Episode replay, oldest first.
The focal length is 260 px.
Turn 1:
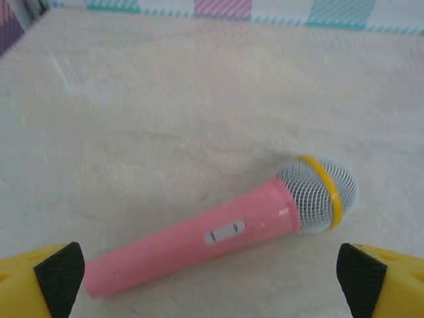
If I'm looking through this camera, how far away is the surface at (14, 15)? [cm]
38.2
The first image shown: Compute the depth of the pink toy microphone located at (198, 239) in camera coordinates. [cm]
15.4
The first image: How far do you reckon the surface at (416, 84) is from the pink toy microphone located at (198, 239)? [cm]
31.1
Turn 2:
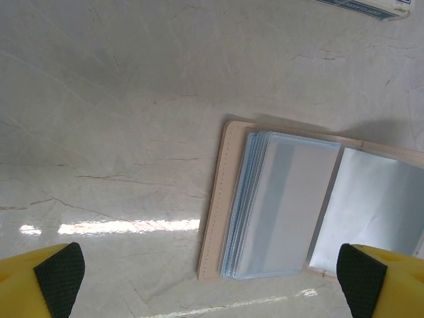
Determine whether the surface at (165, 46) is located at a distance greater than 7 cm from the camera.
Yes.
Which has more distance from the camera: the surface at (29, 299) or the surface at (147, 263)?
surface at (147, 263)
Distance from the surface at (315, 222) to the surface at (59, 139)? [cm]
16.3
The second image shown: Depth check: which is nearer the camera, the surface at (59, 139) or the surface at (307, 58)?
surface at (59, 139)
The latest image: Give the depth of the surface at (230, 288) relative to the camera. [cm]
18.3
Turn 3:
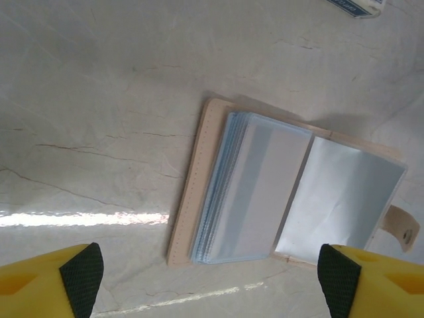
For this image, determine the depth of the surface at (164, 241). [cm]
15.6
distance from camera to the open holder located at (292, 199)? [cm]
18.4
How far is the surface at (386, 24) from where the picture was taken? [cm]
19.1
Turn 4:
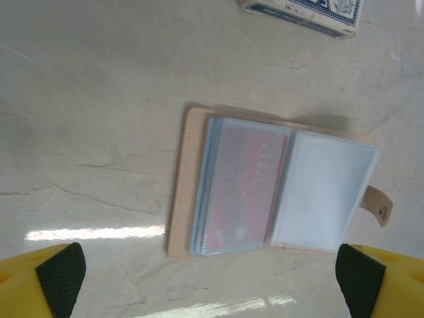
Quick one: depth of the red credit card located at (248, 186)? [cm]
18.4
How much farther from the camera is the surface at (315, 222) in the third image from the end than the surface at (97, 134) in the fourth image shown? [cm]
3.7
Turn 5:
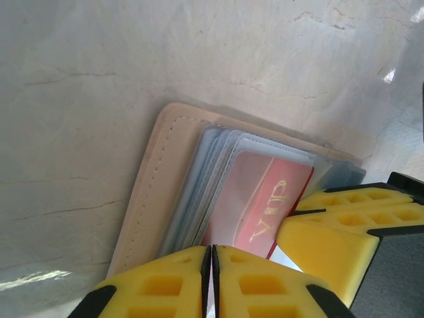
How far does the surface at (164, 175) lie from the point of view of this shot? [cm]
7.6
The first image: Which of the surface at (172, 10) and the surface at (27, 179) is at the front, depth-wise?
surface at (27, 179)
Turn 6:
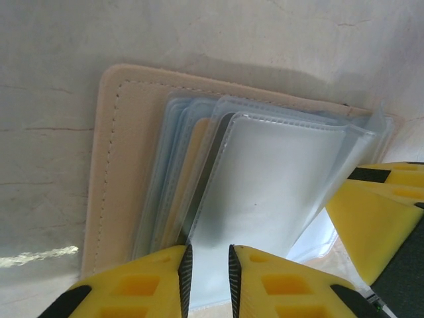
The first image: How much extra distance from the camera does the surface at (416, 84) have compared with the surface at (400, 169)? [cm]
7.1
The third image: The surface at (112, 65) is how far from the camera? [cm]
11.4
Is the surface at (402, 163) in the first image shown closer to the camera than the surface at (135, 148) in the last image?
No.
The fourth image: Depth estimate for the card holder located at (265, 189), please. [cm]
19.1
